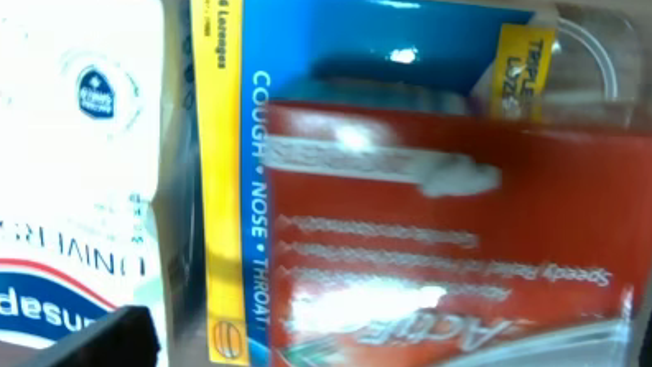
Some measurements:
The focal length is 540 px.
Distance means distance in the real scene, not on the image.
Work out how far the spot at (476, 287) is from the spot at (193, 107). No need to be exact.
3 inches.

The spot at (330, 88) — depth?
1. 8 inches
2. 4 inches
2

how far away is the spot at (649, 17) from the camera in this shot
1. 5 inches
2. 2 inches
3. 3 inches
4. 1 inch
1

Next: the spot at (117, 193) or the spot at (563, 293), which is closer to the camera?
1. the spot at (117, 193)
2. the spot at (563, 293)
2

